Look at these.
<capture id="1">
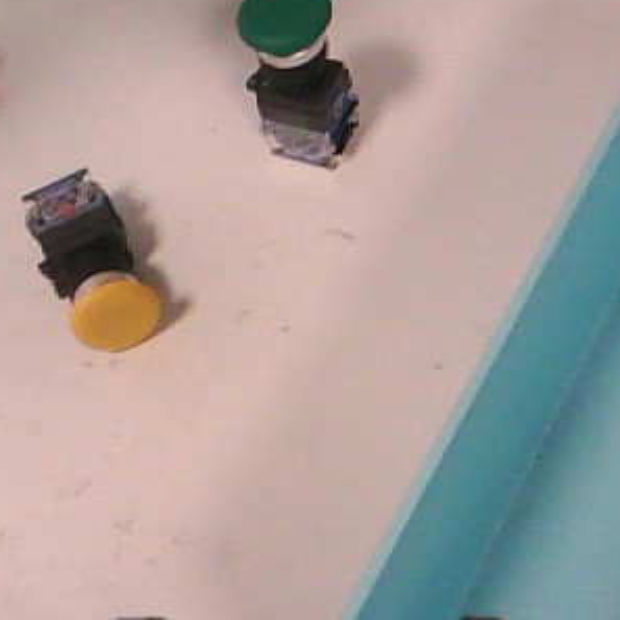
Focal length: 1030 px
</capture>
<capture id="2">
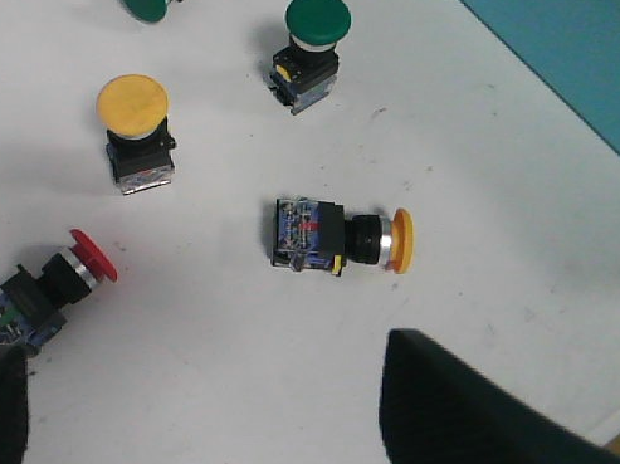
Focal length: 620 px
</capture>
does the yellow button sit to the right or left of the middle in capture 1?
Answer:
left
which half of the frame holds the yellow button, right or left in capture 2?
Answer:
left
